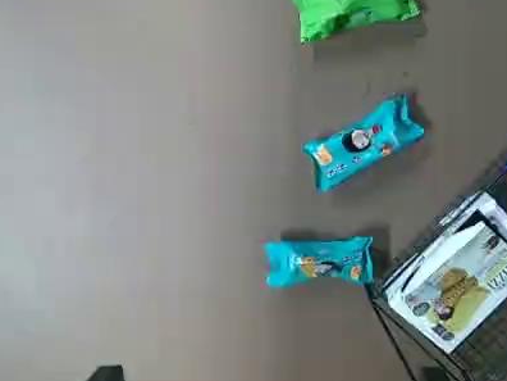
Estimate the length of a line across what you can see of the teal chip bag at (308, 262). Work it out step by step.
Real span ≈ 11.4 cm
Edges: (269, 264), (370, 259)
Apparent span = √((370 − 269)² + (264 − 259)²) = 101 px
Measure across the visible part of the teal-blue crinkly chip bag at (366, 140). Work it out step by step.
Real span ≈ 11.4 cm
Edges: (315, 167), (409, 118)
Apparent span = √((409 − 315)² + (167 − 118)²) = 106 px
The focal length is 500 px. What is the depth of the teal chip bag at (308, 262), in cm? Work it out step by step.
Depth = focal length × real span / apparent span = 500 × 11.4 / 101 = 56.4 cm
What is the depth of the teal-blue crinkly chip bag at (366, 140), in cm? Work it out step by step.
Depth = focal length × real span / apparent span = 500 × 11.4 / 106 = 53.8 cm
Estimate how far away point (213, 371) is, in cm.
62.2
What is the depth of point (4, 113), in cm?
56.1
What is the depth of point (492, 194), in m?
0.560
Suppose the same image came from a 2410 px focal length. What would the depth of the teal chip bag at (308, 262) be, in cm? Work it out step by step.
Depth = focal length × real span / apparent span = 2410 × 11.4 / 101 = 272.0 cm
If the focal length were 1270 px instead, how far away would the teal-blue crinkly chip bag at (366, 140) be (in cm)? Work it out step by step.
Depth = focal length × real span / apparent span = 1270 × 11.4 / 106 = 136.6 cm
